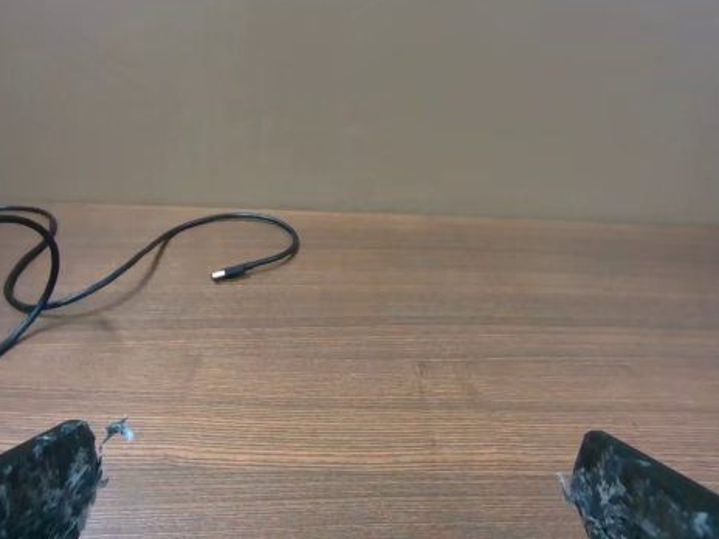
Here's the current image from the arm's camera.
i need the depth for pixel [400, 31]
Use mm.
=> roughly 528 mm
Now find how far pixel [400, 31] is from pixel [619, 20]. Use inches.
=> roughly 9.0 in
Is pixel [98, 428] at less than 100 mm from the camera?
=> no
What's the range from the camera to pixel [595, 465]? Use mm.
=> roughly 91 mm
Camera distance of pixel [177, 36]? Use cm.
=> roughly 51.8 cm
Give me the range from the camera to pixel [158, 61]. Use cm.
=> roughly 52.9 cm
